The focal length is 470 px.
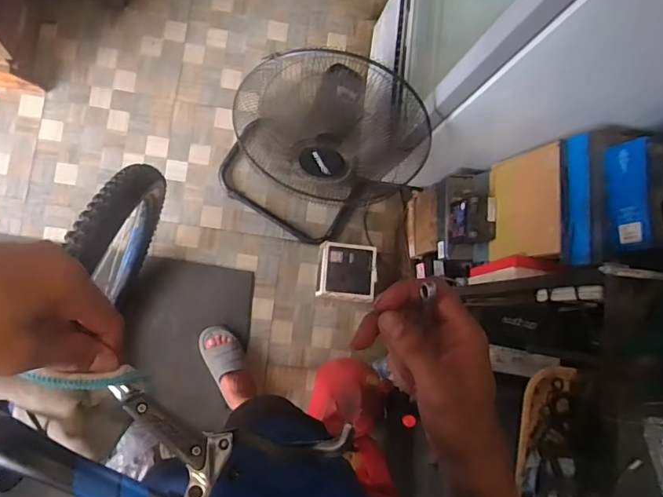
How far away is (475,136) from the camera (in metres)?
1.32

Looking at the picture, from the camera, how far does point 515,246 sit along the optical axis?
1.22 meters

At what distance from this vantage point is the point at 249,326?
4.815 ft

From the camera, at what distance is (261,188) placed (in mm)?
1526

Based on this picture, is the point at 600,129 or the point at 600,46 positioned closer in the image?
the point at 600,46

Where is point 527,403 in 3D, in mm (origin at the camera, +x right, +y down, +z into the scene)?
(303, 248, 788)

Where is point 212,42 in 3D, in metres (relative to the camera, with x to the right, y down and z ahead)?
(-0.404, -0.680, 1.555)

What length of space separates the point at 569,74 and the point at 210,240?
1.02m

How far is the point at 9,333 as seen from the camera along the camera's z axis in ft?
0.69

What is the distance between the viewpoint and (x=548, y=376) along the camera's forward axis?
0.81m

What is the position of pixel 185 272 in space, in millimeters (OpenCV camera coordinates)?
(-454, 74, 1395)

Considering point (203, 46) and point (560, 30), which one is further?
point (203, 46)

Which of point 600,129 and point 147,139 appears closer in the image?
point 600,129

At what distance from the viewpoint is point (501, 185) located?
4.197 ft

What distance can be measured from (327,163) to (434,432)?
0.88 m

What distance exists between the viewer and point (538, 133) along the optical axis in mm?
1257

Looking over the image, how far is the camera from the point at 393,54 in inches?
55.57

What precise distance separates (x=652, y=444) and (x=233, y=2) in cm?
159.9

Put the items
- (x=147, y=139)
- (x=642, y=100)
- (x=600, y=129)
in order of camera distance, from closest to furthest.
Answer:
1. (x=642, y=100)
2. (x=600, y=129)
3. (x=147, y=139)

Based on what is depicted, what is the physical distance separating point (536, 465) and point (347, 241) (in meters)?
0.96

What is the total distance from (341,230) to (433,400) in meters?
1.27

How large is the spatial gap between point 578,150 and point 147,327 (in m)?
1.15

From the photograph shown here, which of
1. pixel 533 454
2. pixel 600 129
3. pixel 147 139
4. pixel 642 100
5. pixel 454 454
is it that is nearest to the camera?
pixel 454 454
